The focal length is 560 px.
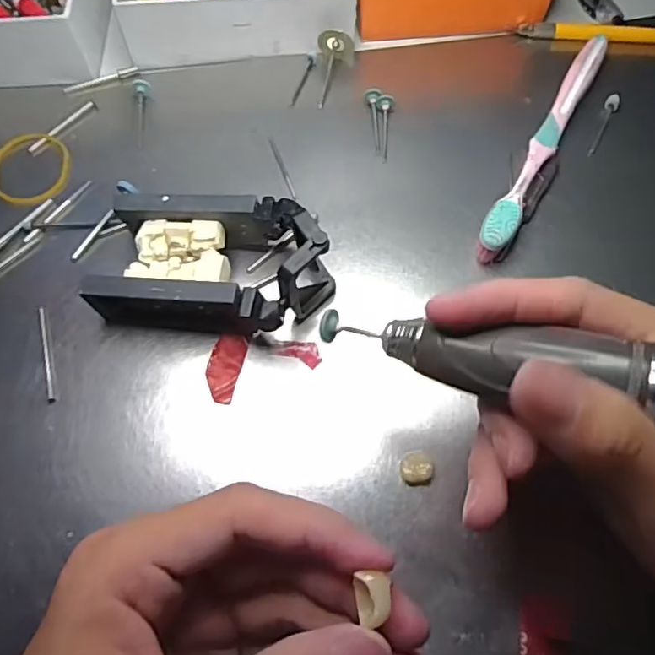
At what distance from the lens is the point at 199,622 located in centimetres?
17.1

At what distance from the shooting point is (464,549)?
0.686 ft

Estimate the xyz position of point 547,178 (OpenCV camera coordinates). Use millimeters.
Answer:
(112, -76, 276)

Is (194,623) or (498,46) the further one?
(498,46)

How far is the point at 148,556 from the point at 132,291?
0.349 ft

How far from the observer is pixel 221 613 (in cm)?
17.3

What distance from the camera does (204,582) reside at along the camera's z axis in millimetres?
165

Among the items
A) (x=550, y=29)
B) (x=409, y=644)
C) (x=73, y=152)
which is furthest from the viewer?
(x=550, y=29)

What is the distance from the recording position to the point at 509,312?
0.154 m

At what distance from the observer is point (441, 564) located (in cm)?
20.8

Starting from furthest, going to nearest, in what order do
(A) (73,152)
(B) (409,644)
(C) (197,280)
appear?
(A) (73,152), (C) (197,280), (B) (409,644)

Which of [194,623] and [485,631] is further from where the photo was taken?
[485,631]

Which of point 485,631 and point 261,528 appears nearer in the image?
point 261,528

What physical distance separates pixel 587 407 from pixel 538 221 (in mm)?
164

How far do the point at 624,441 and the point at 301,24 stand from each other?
0.287 m

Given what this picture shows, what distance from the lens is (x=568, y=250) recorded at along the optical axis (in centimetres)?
26.2

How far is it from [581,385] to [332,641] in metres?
0.085

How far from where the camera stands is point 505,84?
1.162 feet

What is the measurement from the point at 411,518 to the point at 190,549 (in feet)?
0.298

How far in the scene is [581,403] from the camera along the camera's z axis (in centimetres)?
12.8

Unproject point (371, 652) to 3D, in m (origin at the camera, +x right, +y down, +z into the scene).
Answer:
(0.011, 0.077, 0.142)

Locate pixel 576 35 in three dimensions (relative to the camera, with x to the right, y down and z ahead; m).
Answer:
(0.155, -0.181, 0.329)
